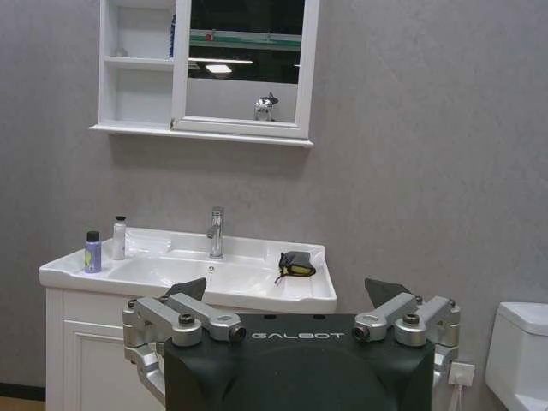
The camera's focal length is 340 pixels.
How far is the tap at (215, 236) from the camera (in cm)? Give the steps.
Real size ≈ 19.7 cm
Edge pixels: (215, 258), (216, 206)
Apparent size = √((216 − 215)² + (258 − 206)²) = 52 px
Distance from the camera = focal length × real size ÷ apparent size = 340 × 19.7 ÷ 52 = 128.8 cm
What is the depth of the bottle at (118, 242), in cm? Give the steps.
Real size ≈ 14.9 cm
Edge pixels: (118, 260), (120, 216)
Apparent size = √((120 − 118)² + (260 − 216)²) = 44 px
Distance from the camera = focal length × real size ÷ apparent size = 340 × 14.9 ÷ 44 = 115.1 cm
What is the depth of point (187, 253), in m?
1.283
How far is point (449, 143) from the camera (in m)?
1.215
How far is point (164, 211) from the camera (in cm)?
132.9
